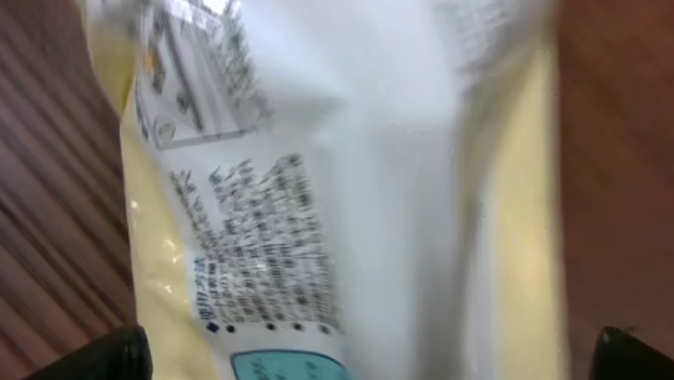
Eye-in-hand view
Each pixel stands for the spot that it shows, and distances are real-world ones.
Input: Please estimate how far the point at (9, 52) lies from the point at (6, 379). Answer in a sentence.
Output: A straight line from the point at (9, 52) to the point at (6, 379) would be 8.8 cm long.
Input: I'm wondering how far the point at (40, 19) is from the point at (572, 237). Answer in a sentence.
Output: Taking depth into account, the point at (572, 237) and the point at (40, 19) are 16.2 cm apart.
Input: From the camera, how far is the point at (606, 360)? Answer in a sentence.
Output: The point at (606, 360) sits 8.7 cm from the camera.
